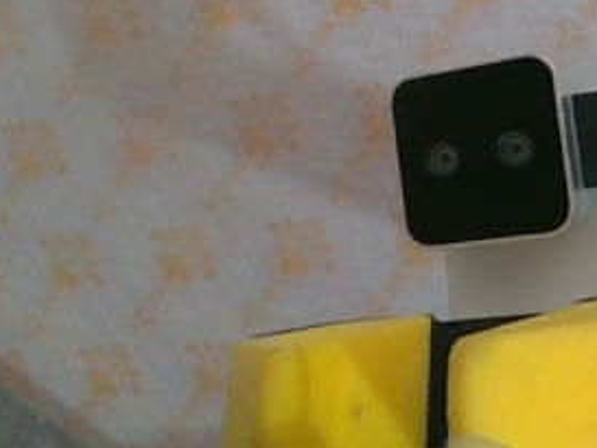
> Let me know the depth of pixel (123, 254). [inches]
27.5 in
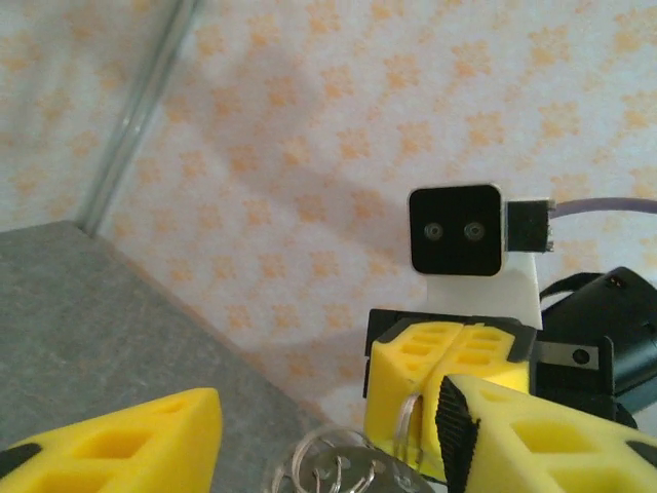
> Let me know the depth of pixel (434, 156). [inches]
23.1 in
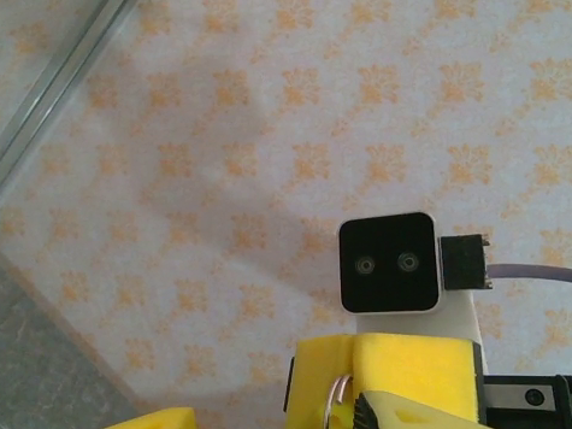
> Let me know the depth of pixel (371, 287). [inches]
7.7 in
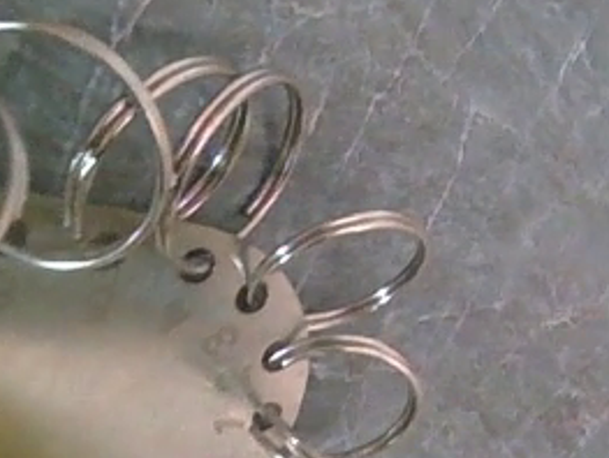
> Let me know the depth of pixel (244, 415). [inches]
4.5 in
